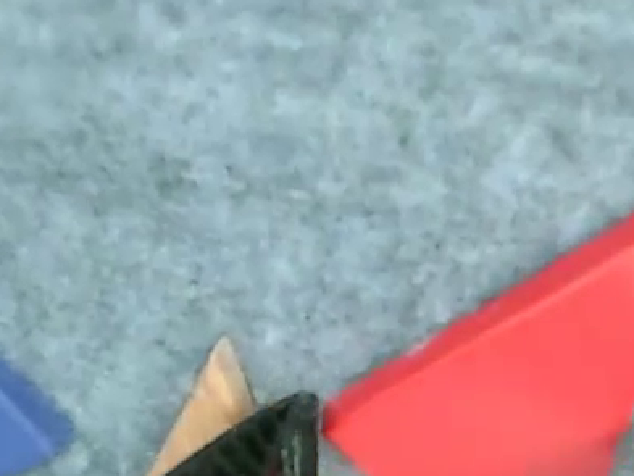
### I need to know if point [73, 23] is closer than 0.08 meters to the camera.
no

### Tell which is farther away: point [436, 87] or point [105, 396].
point [105, 396]

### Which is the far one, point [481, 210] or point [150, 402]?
point [150, 402]

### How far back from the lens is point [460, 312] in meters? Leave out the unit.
0.118

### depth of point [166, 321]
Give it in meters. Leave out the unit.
0.125

